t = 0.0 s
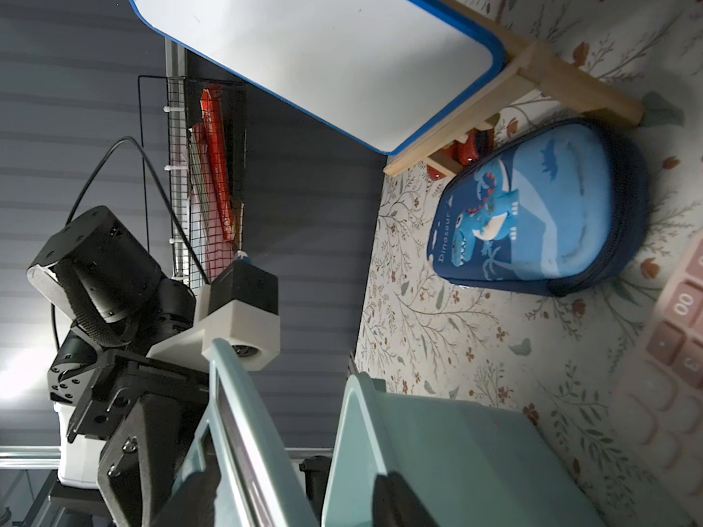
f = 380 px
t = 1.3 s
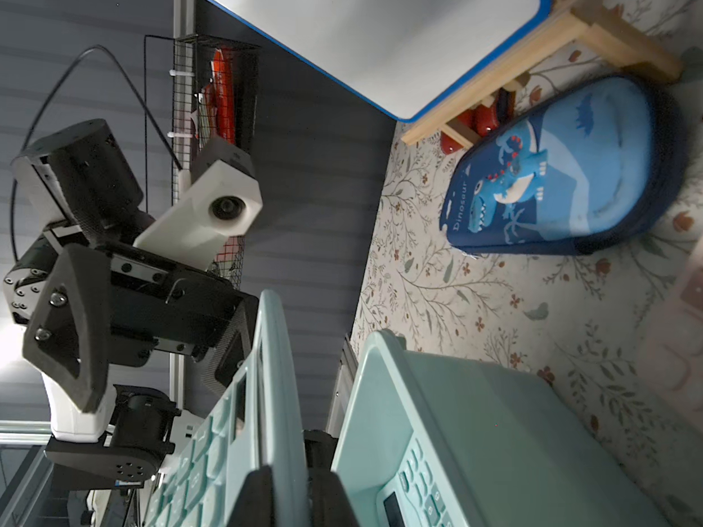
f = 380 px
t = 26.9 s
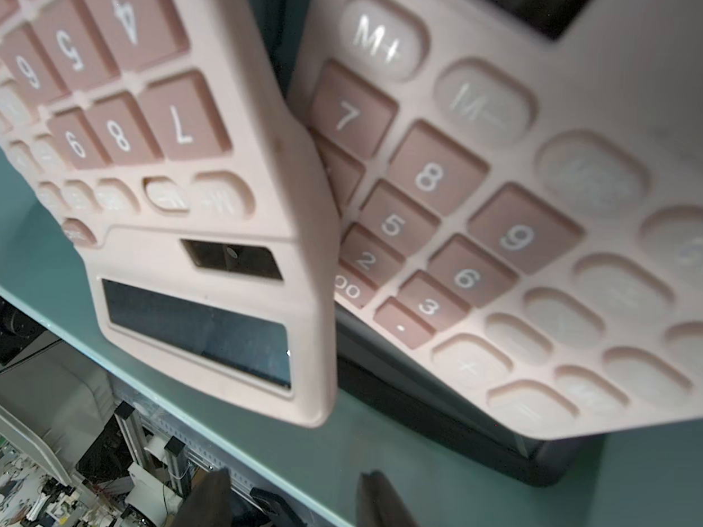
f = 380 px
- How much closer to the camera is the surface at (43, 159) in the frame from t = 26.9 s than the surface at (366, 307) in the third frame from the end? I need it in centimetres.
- 66.4 centimetres
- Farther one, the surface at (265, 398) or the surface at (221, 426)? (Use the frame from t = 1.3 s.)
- the surface at (221, 426)
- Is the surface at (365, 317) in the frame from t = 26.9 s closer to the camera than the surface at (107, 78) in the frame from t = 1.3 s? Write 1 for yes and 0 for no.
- 1
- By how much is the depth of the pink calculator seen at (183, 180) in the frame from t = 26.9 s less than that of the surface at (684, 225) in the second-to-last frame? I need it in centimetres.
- 16.9 centimetres
